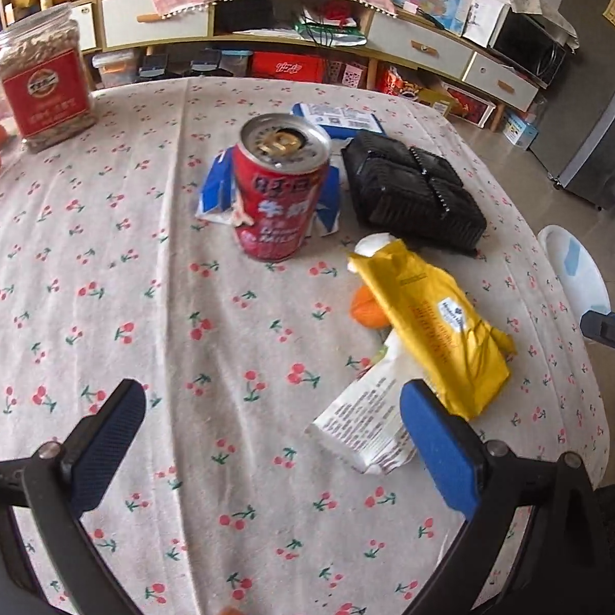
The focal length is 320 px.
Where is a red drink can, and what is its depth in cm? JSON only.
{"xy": [280, 154], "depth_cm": 14.1}
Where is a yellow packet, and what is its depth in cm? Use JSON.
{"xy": [459, 353], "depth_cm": 15.1}
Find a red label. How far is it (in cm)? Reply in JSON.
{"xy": [46, 94], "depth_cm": 20.0}
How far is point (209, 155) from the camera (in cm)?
25.7
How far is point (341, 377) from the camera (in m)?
0.178
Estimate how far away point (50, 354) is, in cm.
15.6
